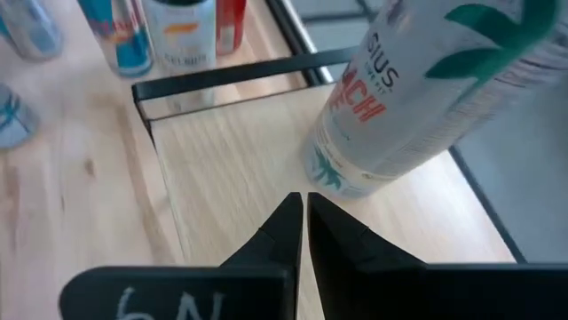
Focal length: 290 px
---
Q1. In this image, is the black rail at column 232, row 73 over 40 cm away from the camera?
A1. no

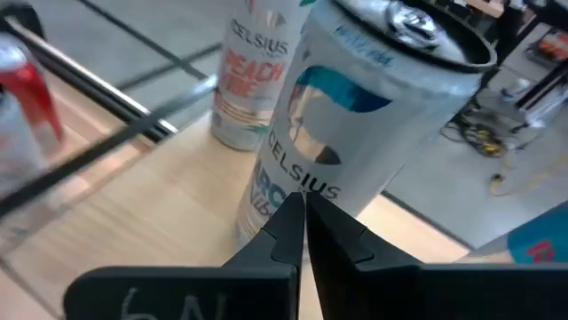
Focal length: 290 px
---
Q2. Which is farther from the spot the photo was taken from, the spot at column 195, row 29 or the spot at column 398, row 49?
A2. Looks like the spot at column 195, row 29.

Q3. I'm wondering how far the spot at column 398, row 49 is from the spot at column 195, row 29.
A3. It's about 245.3 cm.

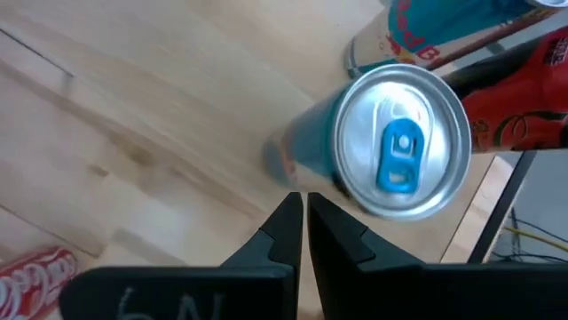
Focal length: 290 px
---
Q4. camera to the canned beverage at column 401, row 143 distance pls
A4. 9.4 cm or so.

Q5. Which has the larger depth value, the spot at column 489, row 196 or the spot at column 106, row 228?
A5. The spot at column 106, row 228 is farther.

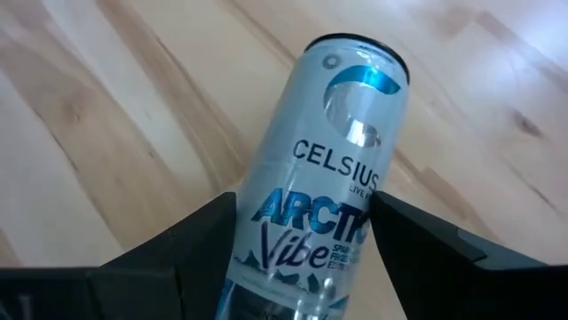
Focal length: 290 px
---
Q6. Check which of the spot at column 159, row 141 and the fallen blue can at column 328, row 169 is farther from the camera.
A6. The spot at column 159, row 141 is farther.

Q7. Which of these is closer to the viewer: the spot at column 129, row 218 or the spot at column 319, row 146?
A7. Pretty sure it's the spot at column 319, row 146.

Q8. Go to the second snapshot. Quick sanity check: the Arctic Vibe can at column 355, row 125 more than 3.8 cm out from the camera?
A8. yes

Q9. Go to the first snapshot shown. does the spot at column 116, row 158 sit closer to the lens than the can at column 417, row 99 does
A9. no

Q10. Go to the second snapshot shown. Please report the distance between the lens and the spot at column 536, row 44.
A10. Maybe 354.6 cm.

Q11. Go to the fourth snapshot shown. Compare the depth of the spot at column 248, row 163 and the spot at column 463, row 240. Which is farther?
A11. The spot at column 248, row 163.

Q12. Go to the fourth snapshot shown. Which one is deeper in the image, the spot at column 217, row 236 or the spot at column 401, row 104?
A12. The spot at column 401, row 104 is further.

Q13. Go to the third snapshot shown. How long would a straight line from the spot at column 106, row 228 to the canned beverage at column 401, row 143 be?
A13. Somewhere around 34.3 cm.

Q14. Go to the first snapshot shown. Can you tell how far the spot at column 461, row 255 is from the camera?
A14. Looks like 18.1 cm.

